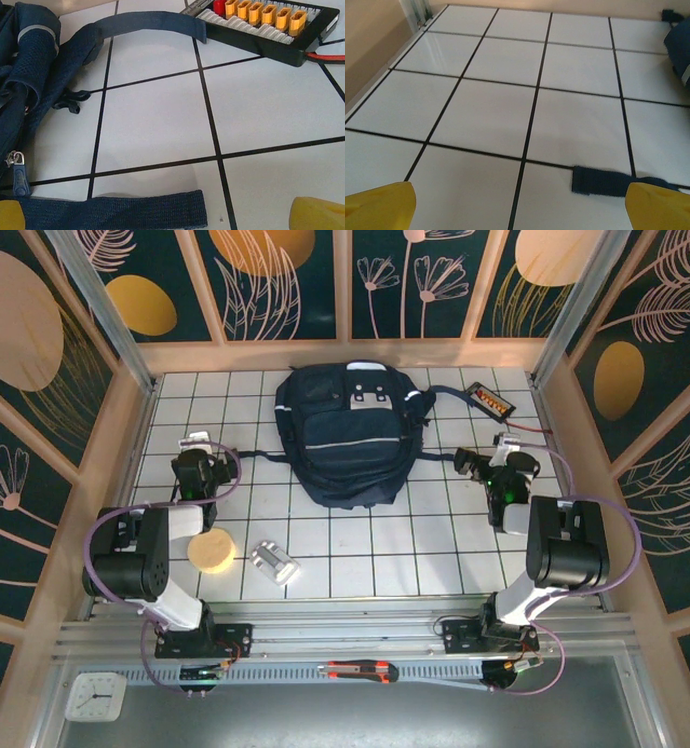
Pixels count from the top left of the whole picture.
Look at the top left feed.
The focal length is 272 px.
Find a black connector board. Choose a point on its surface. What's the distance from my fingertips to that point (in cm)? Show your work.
Where the fingertips would meet: at (154, 213), depth ~ 9.3 cm
Black connector board: at (265, 21), depth ~ 25.7 cm
Ahead = object depth - fingertip depth = 25.7 - 9.3 = 16.4 cm
Right of the fingertips ~ 11.0 cm
Down from the fingertips ~ -12.2 cm
Total distance = sqrt(ahead**2 + right**2 + down**2) = sqrt(16.4**2 + 11.0**2 + (-12.2)**2) = 23.2 cm
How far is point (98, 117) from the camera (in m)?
0.259
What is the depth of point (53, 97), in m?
0.261
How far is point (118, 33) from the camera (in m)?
0.342
